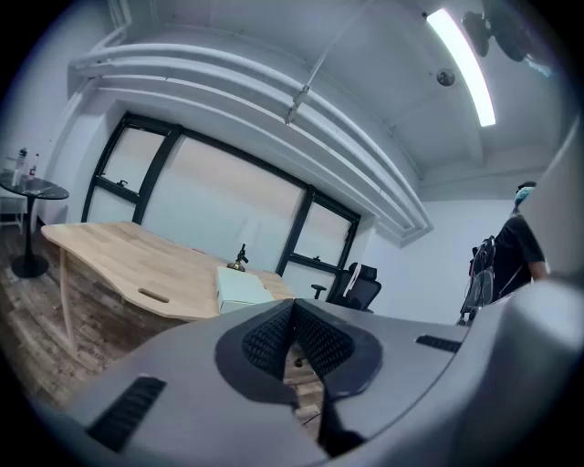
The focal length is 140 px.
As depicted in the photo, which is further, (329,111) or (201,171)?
(201,171)

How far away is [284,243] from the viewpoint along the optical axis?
1.55 m

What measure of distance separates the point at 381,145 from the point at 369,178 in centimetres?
84.3

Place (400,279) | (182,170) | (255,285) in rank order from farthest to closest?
(400,279), (182,170), (255,285)

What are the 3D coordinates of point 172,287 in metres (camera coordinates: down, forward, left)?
(0.203, 0.403, 0.455)

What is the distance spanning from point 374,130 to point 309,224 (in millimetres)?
1621

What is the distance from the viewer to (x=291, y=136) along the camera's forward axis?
109.5cm

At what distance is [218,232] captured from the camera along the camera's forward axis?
129.0cm

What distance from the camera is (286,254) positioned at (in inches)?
59.31

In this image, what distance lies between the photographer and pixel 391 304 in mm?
1835

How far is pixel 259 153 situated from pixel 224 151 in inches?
15.60

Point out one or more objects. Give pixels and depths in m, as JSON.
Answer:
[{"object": "folder", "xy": [240, 289], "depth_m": 0.532}]

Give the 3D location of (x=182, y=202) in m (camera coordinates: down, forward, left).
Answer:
(-0.321, 1.137, 1.084)

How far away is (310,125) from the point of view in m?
0.91

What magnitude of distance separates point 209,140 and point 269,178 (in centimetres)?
76.7

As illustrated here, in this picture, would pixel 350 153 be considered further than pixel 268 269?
No

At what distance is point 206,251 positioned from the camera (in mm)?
1258

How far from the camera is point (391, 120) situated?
1.36 m
